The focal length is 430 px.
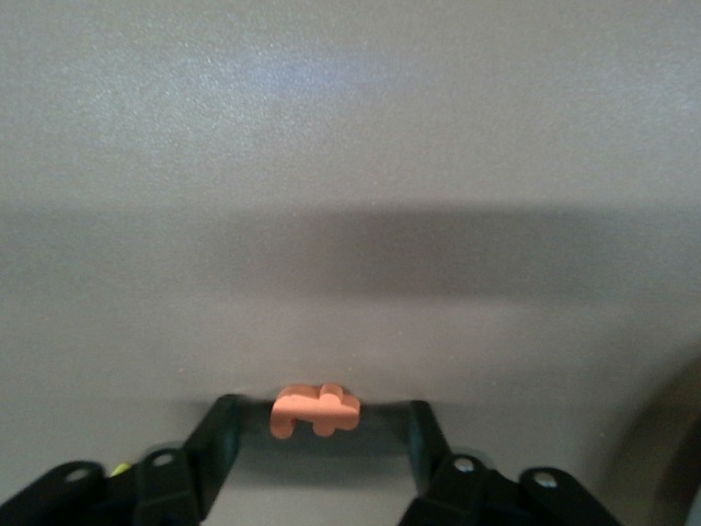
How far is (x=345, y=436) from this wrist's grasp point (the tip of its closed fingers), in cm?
1.3

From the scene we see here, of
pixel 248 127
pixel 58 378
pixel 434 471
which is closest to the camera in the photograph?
pixel 434 471

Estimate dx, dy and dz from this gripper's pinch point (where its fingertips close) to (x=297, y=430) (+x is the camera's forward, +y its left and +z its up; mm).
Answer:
(-9, 10, -1)

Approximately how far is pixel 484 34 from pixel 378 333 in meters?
0.100

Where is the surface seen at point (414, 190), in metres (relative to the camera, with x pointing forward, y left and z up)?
(0.136, -0.020, 0.024)

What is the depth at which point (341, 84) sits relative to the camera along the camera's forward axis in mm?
130

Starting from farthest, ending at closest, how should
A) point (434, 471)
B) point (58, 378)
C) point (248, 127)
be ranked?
point (58, 378) > point (248, 127) > point (434, 471)

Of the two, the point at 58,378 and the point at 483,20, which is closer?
the point at 483,20

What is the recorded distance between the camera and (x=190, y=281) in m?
0.145

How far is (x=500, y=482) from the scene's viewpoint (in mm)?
111

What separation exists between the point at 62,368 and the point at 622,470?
0.207m

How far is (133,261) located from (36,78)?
6.4 centimetres

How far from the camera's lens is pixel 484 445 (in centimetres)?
15.3

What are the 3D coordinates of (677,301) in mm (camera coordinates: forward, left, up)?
(139, -108, -12)

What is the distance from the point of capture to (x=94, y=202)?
0.141 m

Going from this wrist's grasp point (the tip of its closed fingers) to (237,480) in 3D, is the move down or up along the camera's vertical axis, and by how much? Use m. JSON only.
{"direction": "down", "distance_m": 0.022}

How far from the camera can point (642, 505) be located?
15.4 cm

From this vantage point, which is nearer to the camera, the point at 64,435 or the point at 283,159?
the point at 283,159

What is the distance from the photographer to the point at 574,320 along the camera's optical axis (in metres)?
0.142

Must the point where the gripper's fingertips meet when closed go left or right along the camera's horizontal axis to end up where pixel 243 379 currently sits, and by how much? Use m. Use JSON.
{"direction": "left", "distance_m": 0.028}

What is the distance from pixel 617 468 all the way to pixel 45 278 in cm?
21.4

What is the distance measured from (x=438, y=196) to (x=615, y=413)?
99 mm

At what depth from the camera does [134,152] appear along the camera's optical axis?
137 mm

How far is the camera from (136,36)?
0.130m

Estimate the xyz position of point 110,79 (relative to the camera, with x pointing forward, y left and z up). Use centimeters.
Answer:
(13.2, 7.7, 5.9)
